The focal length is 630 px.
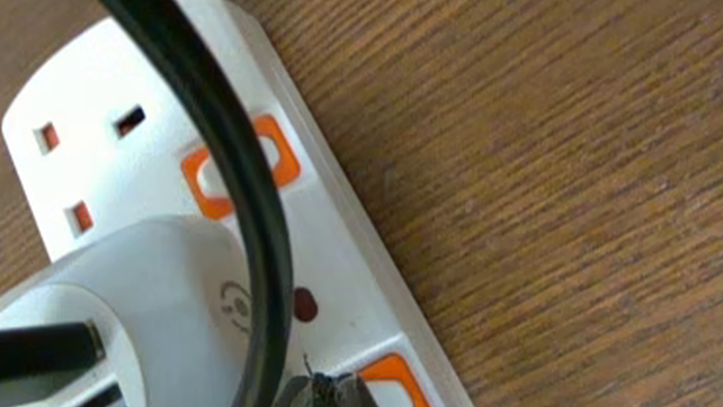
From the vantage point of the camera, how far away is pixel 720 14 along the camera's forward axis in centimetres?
12.1

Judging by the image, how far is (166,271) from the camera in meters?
0.09

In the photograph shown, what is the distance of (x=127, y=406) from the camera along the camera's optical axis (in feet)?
0.30

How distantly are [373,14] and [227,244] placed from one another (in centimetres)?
6.9

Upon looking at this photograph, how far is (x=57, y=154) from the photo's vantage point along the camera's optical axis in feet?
0.47

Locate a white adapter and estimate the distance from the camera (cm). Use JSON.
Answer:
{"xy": [102, 365], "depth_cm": 9.2}

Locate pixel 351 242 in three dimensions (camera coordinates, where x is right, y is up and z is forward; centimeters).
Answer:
(-0.2, -0.7, 12.3)

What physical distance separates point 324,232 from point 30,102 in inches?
3.25

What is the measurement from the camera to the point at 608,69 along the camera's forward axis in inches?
5.00

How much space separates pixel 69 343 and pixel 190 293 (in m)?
0.02

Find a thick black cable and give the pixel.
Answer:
(180, 53)

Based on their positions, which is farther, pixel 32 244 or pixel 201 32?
pixel 32 244

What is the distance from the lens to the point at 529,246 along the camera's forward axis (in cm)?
13.0

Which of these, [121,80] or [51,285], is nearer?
[51,285]

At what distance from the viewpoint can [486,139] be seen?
134 mm

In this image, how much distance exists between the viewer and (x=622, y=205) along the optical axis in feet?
0.41

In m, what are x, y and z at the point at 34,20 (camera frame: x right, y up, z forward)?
(-0.101, 0.056, 0.186)

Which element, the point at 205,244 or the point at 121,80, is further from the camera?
the point at 121,80

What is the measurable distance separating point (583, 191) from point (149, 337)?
8.6cm
